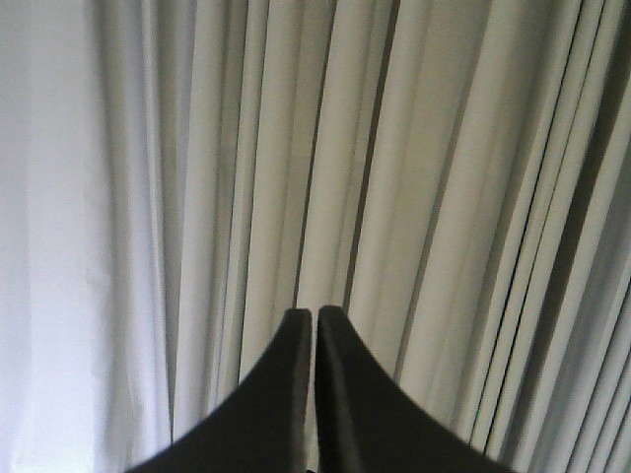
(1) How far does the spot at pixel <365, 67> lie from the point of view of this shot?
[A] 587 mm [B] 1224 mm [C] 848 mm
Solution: [C] 848 mm
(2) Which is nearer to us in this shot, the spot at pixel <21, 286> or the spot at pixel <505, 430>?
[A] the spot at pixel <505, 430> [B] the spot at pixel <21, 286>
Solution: [B] the spot at pixel <21, 286>
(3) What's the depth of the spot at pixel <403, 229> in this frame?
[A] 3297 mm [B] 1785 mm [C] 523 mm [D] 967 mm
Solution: [D] 967 mm
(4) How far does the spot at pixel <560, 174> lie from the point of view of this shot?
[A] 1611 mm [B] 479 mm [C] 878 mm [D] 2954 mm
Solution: [C] 878 mm
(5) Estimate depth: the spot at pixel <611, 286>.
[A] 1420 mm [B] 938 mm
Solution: [B] 938 mm
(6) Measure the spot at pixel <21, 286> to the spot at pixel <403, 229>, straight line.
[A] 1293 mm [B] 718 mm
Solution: [B] 718 mm
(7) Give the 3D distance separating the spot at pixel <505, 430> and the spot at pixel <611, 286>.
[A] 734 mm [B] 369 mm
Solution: [B] 369 mm
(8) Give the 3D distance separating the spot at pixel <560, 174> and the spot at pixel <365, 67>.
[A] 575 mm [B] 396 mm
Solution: [B] 396 mm
